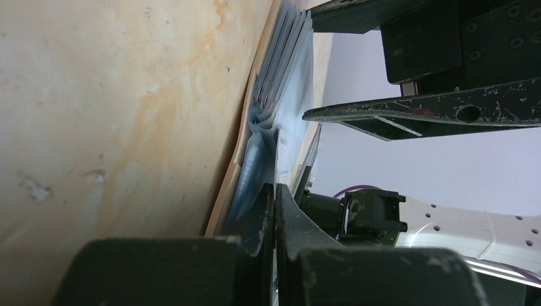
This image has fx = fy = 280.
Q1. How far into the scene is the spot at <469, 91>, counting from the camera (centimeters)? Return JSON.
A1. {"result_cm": 13.0}

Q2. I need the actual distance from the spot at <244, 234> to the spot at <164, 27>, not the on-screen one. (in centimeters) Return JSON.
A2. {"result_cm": 5.9}

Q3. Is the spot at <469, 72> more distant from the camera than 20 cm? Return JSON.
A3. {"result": false}

